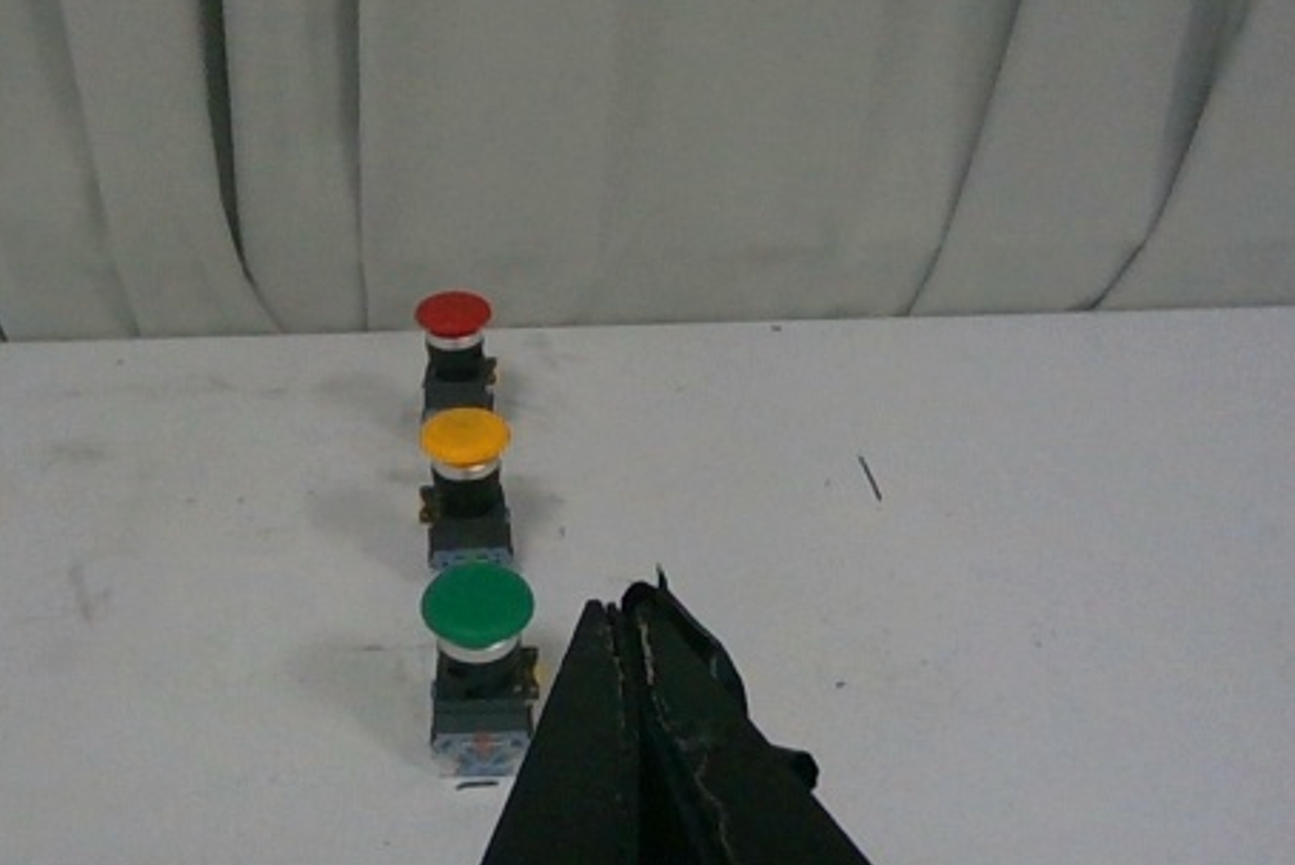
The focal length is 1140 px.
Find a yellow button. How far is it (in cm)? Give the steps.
Location: (466, 438)
Edges: (420, 438), (509, 438)
Size in the image = 509 - 420 = 89 px
Actual size ~ 3.7 cm
Distance from the camera = focal length * actual size / size in the image = 1140 * 3.7 / 89 = 47.4 cm
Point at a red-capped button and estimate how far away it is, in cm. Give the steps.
Location: (446, 312)
Edges: (415, 315), (489, 315)
Size in the image = 489 - 415 = 74 px
Actual size ~ 3.7 cm
Distance from the camera = focal length * actual size / size in the image = 1140 * 3.7 / 74 = 57.0 cm
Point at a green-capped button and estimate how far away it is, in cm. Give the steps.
Location: (477, 603)
Edges: (423, 606), (531, 606)
Size in the image = 531 - 423 = 108 px
Actual size ~ 3.6 cm
Distance from the camera = focal length * actual size / size in the image = 1140 * 3.6 / 108 = 38.0 cm
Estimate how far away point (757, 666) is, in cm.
45.9
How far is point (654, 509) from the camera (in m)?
0.548
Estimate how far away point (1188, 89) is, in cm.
60.1
